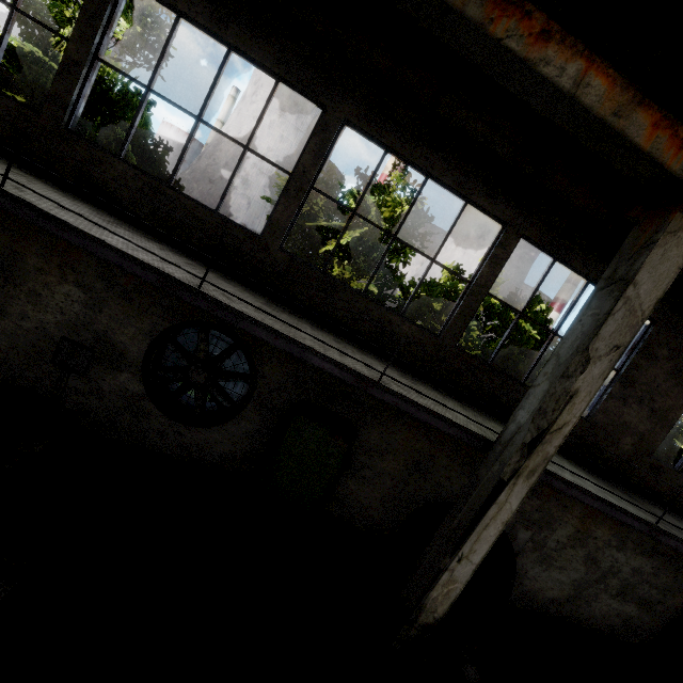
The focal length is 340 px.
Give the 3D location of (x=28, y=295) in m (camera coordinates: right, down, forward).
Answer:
(-5.78, -0.86, 6.30)

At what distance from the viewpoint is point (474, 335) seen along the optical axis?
17.9 m

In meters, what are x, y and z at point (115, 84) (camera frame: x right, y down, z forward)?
(-7.83, -8.91, 11.85)

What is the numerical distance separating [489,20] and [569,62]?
0.94m

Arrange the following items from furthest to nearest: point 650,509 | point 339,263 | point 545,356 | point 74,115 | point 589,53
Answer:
point 545,356 > point 339,263 > point 650,509 > point 74,115 > point 589,53

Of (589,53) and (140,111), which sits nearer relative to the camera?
(589,53)

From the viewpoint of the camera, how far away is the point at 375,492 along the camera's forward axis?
7.68m

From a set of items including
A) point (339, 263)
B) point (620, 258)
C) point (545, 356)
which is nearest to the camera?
point (620, 258)

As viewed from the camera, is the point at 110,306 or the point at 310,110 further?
the point at 310,110

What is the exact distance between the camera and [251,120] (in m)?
66.2

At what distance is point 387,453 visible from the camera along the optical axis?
7.52 m

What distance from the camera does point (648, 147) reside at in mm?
3752

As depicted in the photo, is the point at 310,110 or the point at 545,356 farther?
the point at 310,110

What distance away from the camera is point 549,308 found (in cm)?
1808

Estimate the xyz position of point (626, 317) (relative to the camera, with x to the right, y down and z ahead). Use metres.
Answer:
(3.44, -0.29, 4.12)

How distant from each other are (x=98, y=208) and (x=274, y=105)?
7404cm

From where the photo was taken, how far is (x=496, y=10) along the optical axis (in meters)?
3.37

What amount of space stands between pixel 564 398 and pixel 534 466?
963 millimetres

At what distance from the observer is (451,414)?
5.14 meters

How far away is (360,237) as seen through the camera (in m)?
13.2

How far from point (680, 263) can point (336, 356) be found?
4276 millimetres

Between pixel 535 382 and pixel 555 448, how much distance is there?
87cm

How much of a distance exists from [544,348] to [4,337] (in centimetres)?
1079
